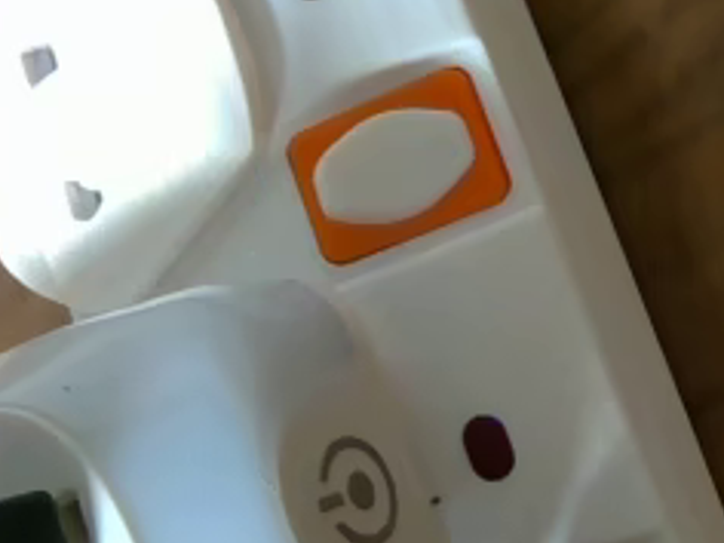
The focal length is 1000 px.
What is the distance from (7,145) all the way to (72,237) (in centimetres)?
1.5

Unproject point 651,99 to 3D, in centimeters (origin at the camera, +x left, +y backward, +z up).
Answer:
(-3.4, -11.5, 2.0)

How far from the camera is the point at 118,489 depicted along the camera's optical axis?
3.24 inches

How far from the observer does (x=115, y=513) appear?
0.269 feet

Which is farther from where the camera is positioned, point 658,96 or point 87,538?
point 658,96

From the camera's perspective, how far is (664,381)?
111mm

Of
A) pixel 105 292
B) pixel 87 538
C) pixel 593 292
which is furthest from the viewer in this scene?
pixel 105 292

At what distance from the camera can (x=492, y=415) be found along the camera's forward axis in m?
0.103

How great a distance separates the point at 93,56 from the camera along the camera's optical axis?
0.126 m

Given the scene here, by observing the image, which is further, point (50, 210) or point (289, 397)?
point (50, 210)

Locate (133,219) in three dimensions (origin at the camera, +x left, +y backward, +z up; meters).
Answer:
(0.026, -0.125, 0.006)

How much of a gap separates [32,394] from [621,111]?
7.1 cm

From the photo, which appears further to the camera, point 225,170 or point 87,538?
point 225,170

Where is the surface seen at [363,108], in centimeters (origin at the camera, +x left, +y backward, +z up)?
(-0.1, -11.0, 1.7)

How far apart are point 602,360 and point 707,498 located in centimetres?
2.3

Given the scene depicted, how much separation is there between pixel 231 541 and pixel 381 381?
23mm

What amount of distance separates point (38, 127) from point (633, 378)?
0.080m

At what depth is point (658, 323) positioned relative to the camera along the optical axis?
115mm

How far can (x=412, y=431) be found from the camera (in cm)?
10.5

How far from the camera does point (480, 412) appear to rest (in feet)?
0.338

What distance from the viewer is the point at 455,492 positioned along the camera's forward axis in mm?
103

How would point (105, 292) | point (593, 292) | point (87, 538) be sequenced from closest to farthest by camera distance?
point (87, 538)
point (593, 292)
point (105, 292)
